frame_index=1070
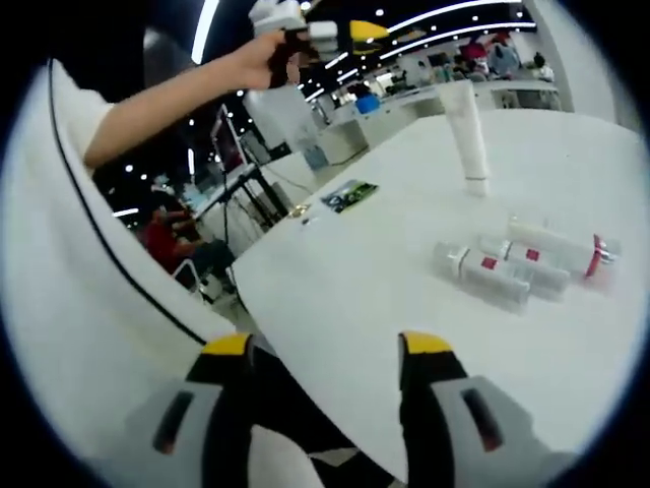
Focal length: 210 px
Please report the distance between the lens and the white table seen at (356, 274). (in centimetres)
About 29.5 cm.
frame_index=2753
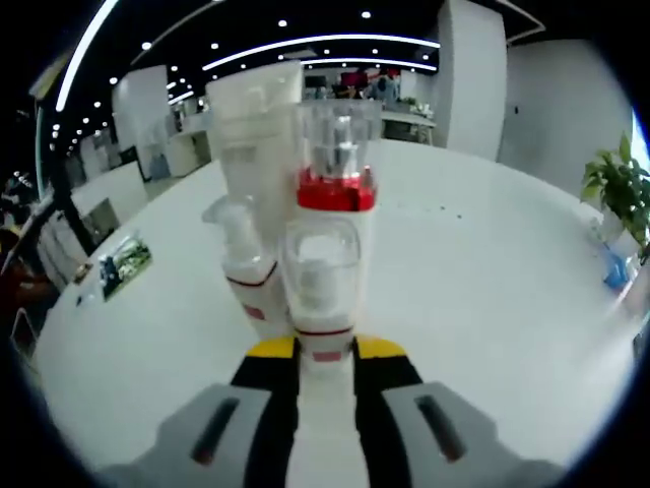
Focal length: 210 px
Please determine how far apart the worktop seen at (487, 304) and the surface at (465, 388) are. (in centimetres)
About 9.8 cm.
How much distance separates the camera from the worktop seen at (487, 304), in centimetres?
About 17.0 cm.
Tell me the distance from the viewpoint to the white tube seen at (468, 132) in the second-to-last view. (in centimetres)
About 22.5 cm.
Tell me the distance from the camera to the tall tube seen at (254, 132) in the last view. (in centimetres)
About 9.0 cm.
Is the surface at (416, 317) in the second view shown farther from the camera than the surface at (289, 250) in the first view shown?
No.
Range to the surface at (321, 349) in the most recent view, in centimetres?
About 9.7 cm.
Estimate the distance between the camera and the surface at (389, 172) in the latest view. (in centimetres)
About 45.4 cm.
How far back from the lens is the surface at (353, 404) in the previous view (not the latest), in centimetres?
About 15.2 cm.
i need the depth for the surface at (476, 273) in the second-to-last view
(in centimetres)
About 16.8 cm.
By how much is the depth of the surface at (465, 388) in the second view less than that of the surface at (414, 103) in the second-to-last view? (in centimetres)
199.6 cm.
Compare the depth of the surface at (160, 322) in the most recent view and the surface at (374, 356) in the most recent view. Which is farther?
The surface at (160, 322) in the most recent view.
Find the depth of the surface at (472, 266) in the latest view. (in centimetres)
About 21.4 cm.
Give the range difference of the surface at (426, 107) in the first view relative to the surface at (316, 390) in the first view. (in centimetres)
About 230.3 cm.
